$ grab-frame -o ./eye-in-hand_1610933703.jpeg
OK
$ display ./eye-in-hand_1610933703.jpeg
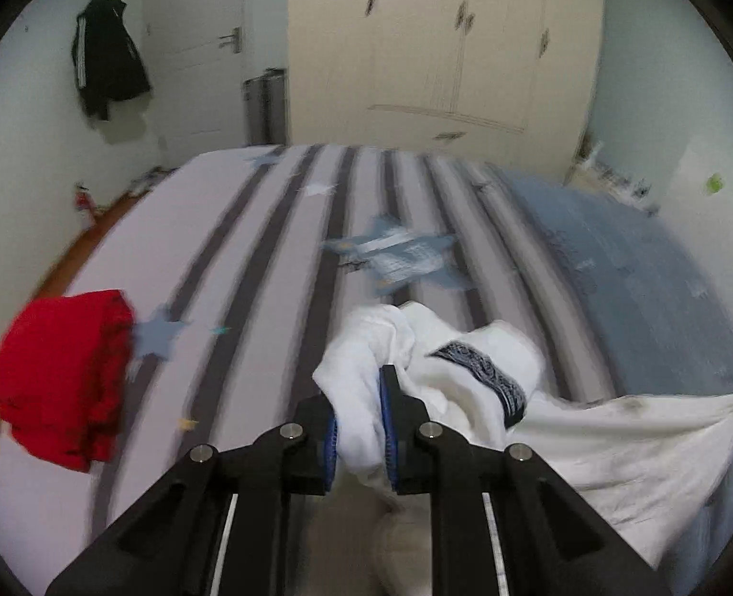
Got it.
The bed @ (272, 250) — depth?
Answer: 45.2 cm
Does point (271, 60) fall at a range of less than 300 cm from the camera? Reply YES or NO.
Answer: YES
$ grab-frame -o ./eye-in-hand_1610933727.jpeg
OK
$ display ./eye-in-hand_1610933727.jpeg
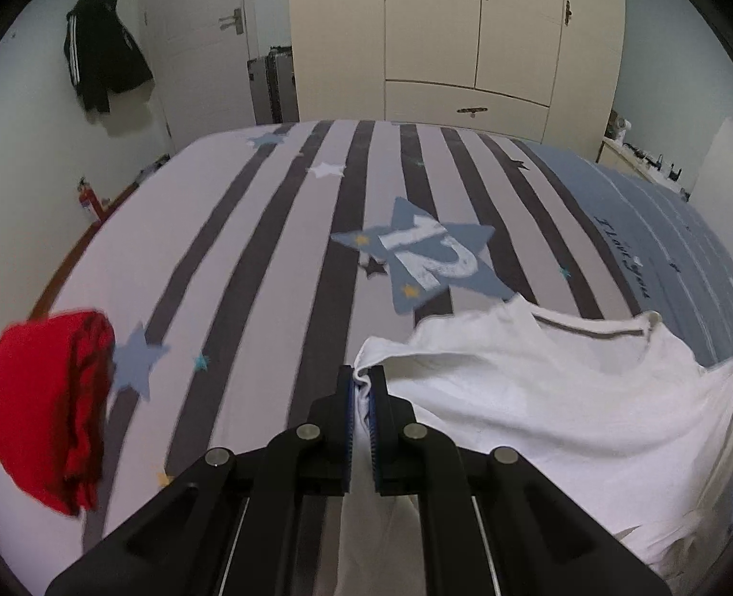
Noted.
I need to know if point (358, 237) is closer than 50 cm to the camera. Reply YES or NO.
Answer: YES
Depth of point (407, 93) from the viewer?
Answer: 96.0 cm
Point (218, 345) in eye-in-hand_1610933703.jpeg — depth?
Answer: 32.7 cm
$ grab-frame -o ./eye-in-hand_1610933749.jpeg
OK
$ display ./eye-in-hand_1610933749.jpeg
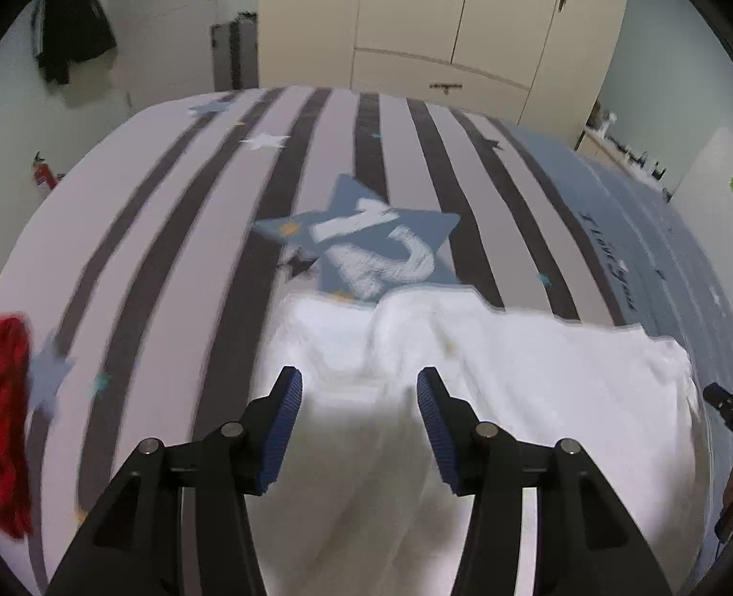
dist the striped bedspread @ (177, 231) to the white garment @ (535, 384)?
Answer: 38.1 cm
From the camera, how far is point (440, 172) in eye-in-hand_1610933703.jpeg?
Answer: 69.9 cm
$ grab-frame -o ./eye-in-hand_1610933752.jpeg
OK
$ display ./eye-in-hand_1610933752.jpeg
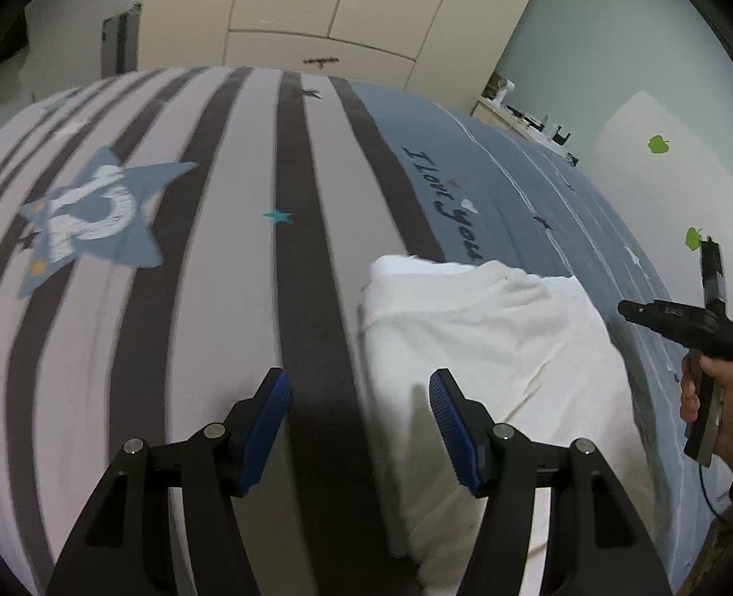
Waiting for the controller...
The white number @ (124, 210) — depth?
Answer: 16.5 cm
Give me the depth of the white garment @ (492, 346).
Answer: 17.5 cm
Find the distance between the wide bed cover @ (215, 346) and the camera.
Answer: 14.2 cm
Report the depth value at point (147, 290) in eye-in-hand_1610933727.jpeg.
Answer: 31.0 cm
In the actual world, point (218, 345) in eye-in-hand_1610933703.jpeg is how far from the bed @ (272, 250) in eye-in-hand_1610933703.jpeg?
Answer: 18.6 cm
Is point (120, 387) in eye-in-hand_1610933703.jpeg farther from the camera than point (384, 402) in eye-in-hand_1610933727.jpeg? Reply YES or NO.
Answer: YES
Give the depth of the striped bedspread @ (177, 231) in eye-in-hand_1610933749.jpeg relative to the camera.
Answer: 26.4 cm
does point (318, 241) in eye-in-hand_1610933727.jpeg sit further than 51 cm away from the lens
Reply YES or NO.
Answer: NO
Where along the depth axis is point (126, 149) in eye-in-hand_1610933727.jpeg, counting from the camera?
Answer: 133.7 cm
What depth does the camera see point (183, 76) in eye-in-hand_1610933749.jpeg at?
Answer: 110.1 cm
